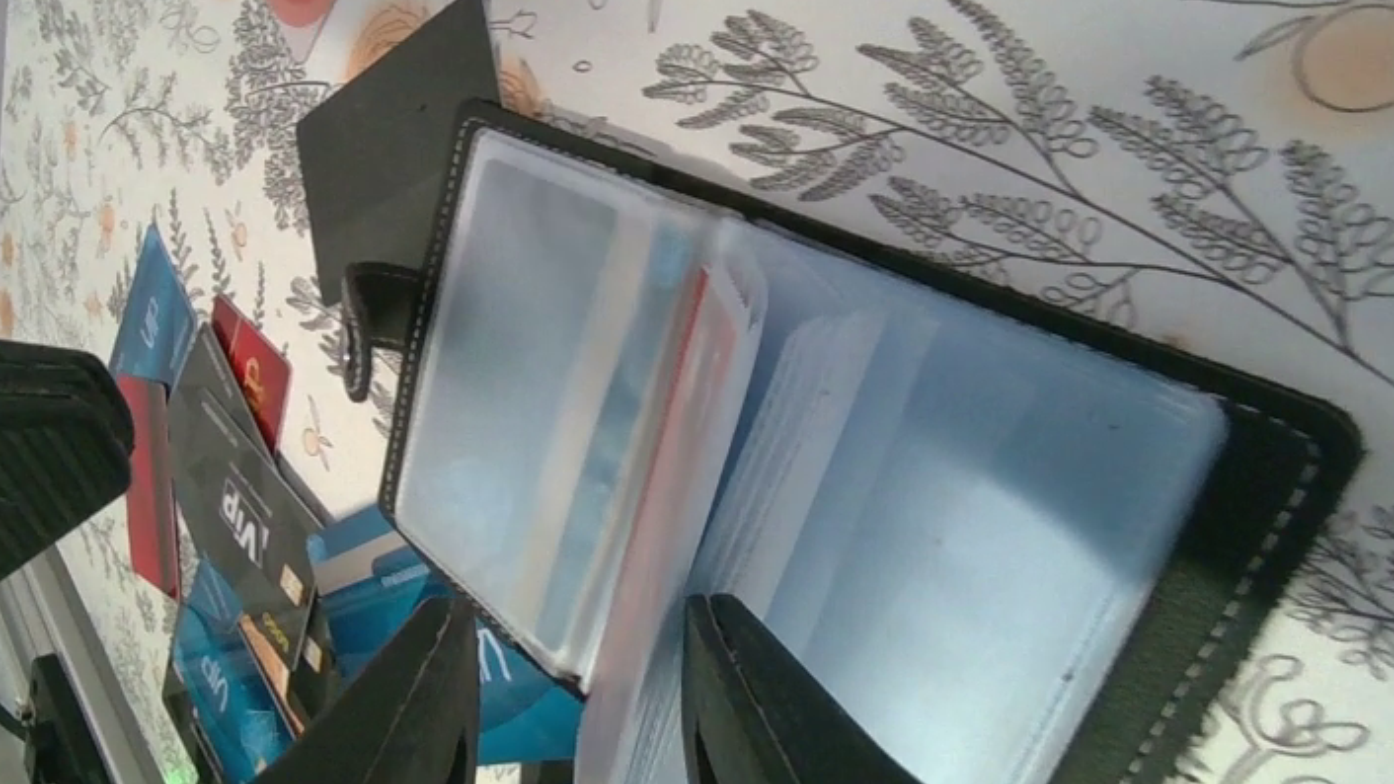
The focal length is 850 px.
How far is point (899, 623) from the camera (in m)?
0.119
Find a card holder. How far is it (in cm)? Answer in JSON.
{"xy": [1004, 502], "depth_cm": 10.9}
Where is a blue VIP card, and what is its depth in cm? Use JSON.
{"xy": [160, 320], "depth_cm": 32.0}
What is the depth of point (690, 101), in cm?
14.7
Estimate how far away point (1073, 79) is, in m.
0.106
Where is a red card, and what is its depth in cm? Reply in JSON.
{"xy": [259, 364], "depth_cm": 26.6}
